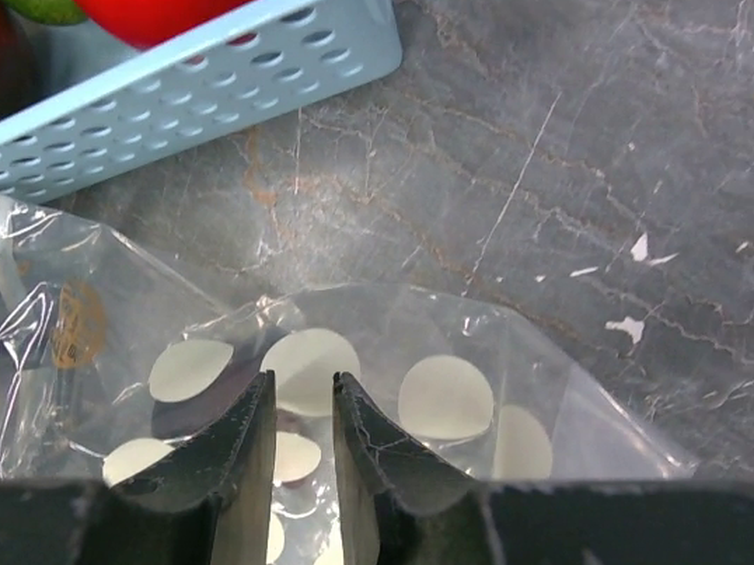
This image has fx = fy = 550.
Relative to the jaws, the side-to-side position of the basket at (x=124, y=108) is 5.0 centimetres to the left.
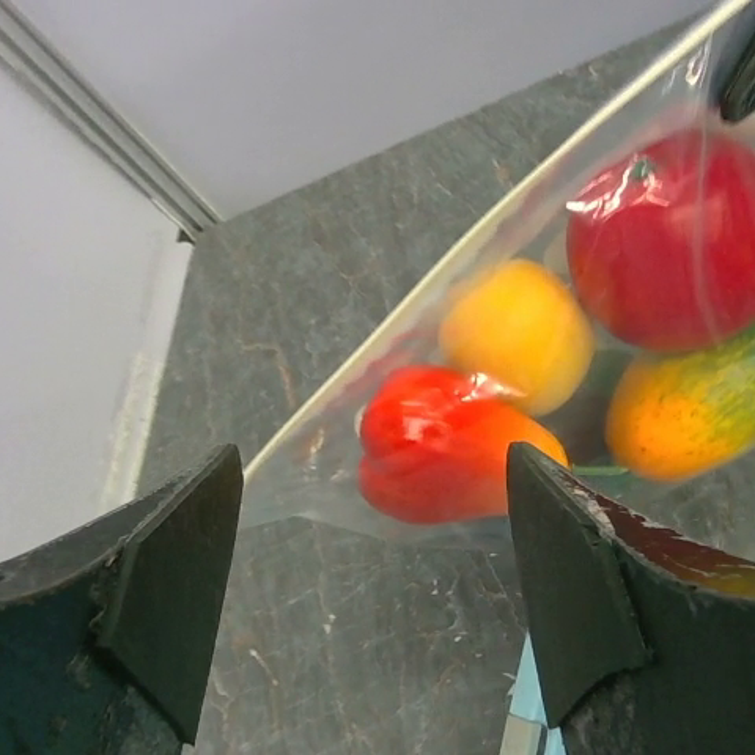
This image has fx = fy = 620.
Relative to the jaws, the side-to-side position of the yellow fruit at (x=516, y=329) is 5.5 centimetres to the right.
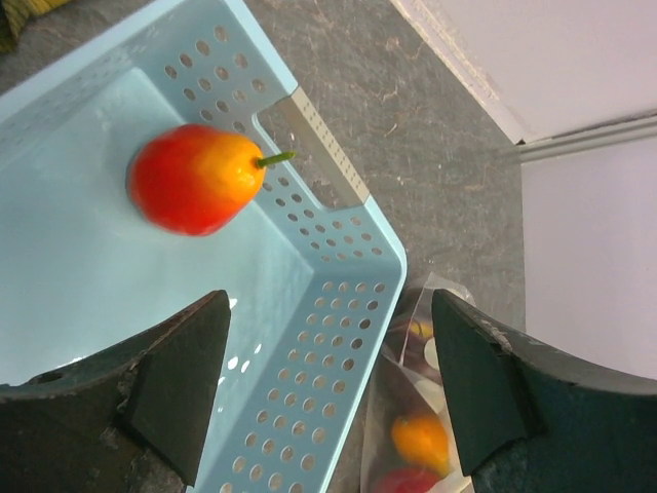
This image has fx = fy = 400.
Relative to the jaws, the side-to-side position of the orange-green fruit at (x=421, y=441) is 8.2 centimetres to the right.
